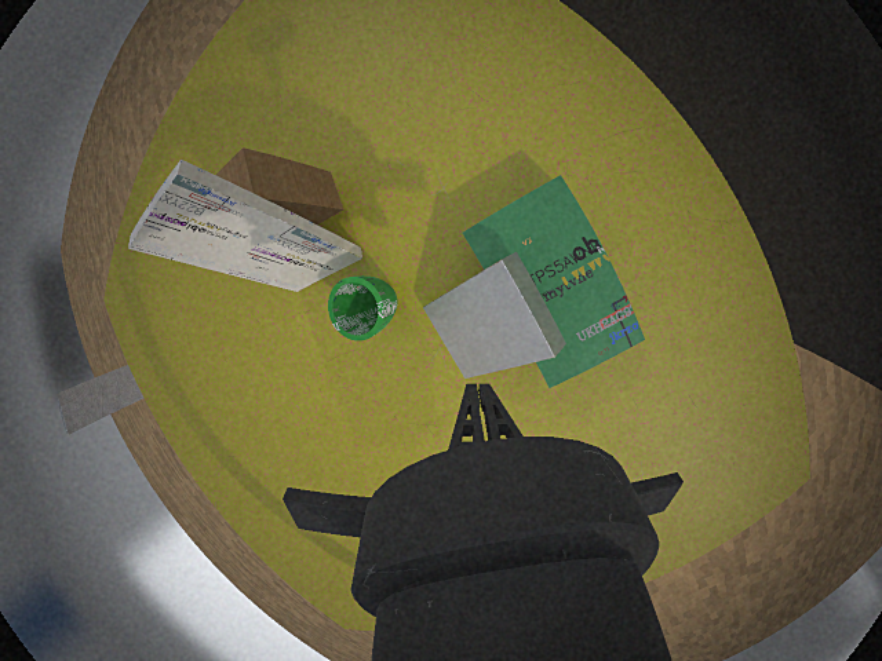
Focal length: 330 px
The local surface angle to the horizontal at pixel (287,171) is 90°.
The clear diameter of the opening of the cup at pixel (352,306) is 4.1 cm.
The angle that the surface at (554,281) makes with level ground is 0°.
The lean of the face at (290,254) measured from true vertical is 20°.
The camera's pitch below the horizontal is 69°.
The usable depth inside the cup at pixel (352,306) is 4.1 cm.
